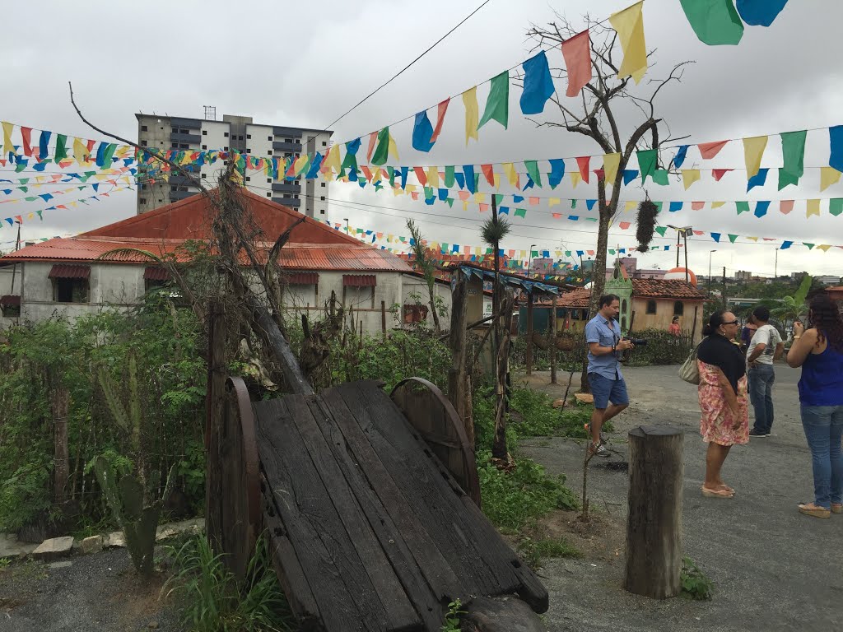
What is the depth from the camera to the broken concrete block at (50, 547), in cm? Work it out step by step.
Opposite edges: (32, 552), (73, 543)
Physical size across the view ≈ 30.1 cm
Size in the image = √((73 - 32)² + (552 - 543)²) = 42 px
Focal length ≈ 580 px
Depth = focal length · physical size / size in the image = 580 · 30.1 / 42 = 415.7 cm
